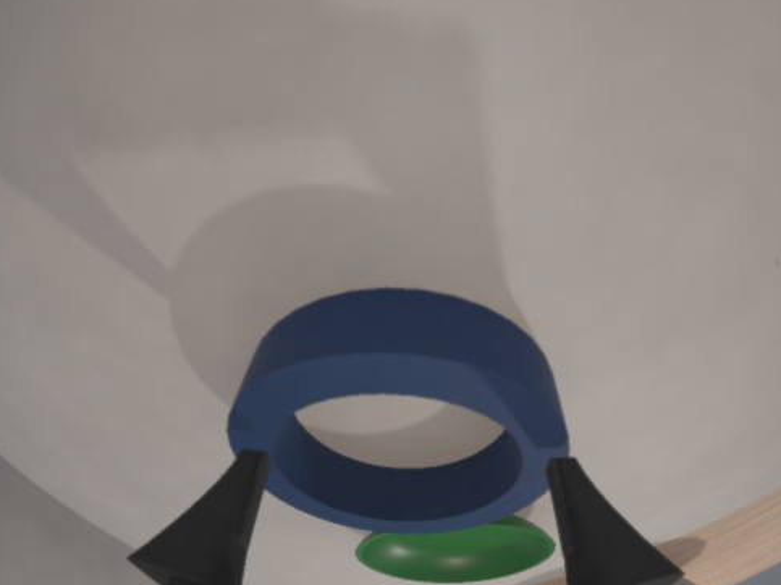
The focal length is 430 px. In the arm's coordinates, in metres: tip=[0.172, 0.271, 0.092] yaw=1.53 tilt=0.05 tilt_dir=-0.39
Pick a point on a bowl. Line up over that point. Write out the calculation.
Bowl: pixel (458, 551)
Where the gripper would land: (412, 388)
Error right in the picture: about 0.028 m
Error up in the picture: about -0.142 m
Picture right, in the arm's axes = (cos(yaw), sin(yaw)) = (cos(1.53), sin(1.53)) = (0.041, 0.999)
Picture up, in the arm's axes = (-sin(yaw), cos(yaw)) = (-0.999, 0.041)
Move = error right * picture right + error up * picture up = 0.028 * (0.041, 0.999) + (-0.142) * (-0.999, 0.041) = (0.143, 0.022) m
New position = tip + move = (0.172, 0.271) + (0.143, 0.022) = (0.315, 0.293) m
Length of the move = sqrt(0.143^2 + 0.022^2) = 0.145 m
Lined up before the move (within 0.02 m)? 0.145 >= 0.02, so no
